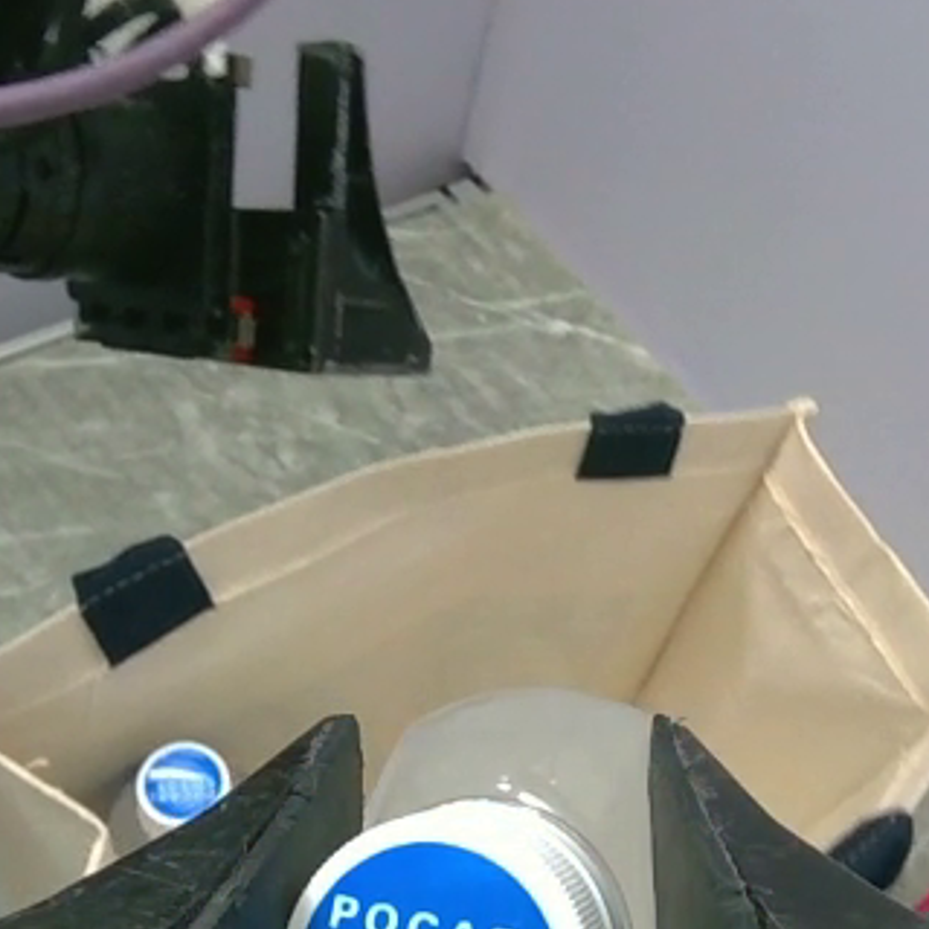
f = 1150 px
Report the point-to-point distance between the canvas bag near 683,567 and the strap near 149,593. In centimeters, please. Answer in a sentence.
Taking depth into account, the canvas bag near 683,567 and the strap near 149,593 are 24.0 cm apart.
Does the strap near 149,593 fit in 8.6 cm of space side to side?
Yep.
